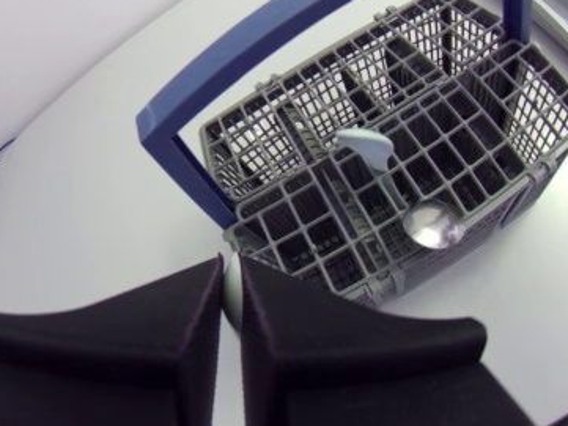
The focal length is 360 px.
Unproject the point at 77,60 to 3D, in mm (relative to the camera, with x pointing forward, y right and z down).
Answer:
(548, -386, -285)

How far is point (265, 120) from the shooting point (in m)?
0.226

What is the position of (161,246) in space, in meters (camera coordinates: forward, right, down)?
(0.359, -0.128, 0.037)

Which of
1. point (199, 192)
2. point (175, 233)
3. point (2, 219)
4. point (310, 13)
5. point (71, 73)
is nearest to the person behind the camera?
point (310, 13)

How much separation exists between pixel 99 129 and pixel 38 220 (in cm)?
17.6

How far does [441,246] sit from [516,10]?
142 millimetres

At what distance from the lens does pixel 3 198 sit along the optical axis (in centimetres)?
53.0

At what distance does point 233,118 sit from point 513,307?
0.832 ft

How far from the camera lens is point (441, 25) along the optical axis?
0.651ft

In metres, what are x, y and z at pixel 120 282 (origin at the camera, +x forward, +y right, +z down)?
(0.360, -0.177, 0.081)

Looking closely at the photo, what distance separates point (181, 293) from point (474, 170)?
0.153 meters

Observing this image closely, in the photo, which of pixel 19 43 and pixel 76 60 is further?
pixel 76 60

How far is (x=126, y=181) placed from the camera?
1.361ft

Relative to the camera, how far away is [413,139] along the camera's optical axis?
0.579ft

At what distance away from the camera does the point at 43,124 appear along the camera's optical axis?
1.863ft

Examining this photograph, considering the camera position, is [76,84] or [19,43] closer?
[19,43]

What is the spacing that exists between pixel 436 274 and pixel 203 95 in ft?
0.729

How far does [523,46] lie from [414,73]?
0.077 metres

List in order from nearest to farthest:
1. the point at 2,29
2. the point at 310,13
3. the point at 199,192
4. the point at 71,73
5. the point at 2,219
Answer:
1. the point at 310,13
2. the point at 199,192
3. the point at 2,29
4. the point at 2,219
5. the point at 71,73

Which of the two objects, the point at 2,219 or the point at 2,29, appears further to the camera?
the point at 2,219

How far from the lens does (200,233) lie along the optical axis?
13.74 inches

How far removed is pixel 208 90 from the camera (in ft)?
0.380

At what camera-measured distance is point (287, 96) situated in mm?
217
